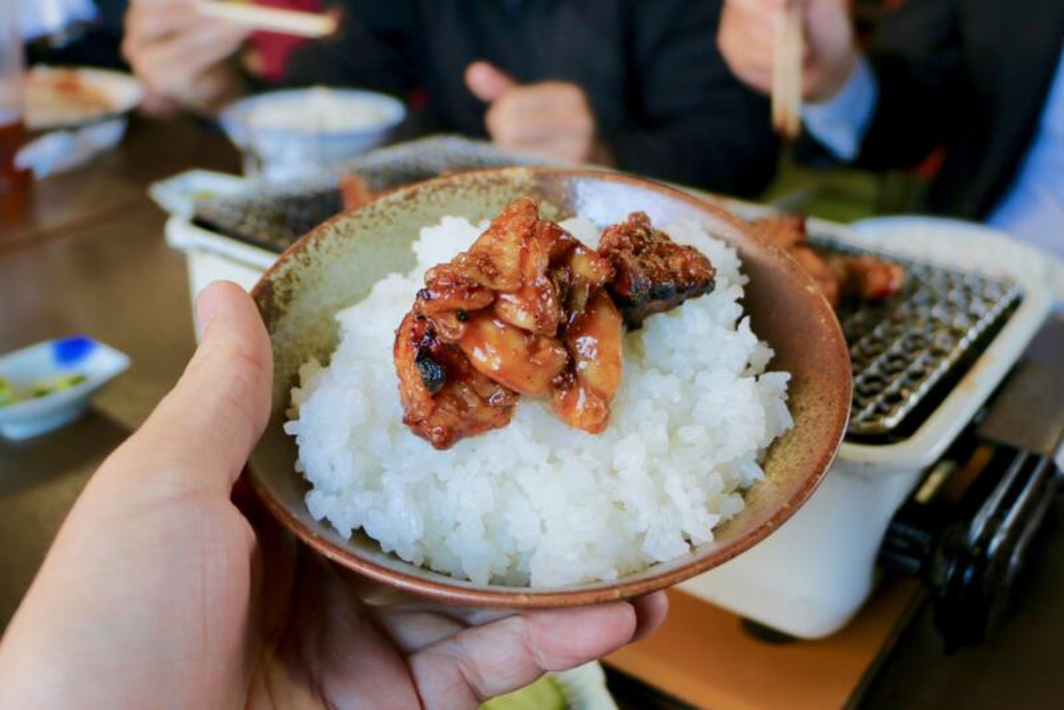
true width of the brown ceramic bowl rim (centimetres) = 12.5
